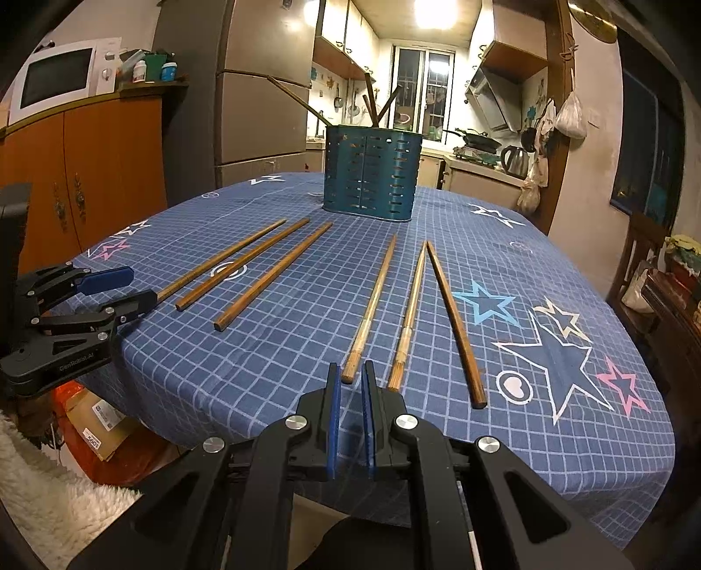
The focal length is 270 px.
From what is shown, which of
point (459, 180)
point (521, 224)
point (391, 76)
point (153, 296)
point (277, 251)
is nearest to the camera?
point (153, 296)

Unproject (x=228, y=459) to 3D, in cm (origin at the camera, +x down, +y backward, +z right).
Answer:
(4.9, -6.6, -3.7)

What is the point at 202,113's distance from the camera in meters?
0.692

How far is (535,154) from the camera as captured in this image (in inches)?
41.43

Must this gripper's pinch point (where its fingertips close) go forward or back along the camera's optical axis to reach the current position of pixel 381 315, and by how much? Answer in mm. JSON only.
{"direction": "forward", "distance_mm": 72}

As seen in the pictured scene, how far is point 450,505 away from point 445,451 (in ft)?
0.066

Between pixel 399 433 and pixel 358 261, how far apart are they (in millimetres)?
214

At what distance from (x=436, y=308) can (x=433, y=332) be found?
3.3cm

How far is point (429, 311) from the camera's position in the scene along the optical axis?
209 millimetres

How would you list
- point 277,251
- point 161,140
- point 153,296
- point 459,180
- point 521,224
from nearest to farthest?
point 153,296, point 277,251, point 521,224, point 161,140, point 459,180

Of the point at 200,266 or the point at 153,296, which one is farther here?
the point at 200,266

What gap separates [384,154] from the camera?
0.352m

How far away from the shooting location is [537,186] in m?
1.091

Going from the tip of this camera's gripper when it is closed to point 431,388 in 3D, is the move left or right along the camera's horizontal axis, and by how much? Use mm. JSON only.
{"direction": "right", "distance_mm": 46}

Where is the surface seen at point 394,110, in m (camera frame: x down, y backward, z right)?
(-2.460, -2.875, 0.590)

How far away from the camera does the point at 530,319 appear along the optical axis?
0.207m

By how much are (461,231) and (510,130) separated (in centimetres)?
210.2

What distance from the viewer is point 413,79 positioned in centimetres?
255.4

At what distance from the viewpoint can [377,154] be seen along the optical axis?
1.162ft

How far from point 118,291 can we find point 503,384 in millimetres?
343

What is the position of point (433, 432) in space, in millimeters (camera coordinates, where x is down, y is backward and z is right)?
(42, -74, 26)

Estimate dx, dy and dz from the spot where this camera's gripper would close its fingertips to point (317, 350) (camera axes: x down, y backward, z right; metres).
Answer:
(-0.004, -0.037, -0.021)

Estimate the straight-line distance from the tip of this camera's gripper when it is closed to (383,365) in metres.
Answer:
0.036

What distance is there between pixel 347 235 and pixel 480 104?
2.807m

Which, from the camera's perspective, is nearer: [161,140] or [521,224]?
[521,224]

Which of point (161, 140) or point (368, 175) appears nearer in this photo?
point (368, 175)

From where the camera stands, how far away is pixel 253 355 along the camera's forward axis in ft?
0.515
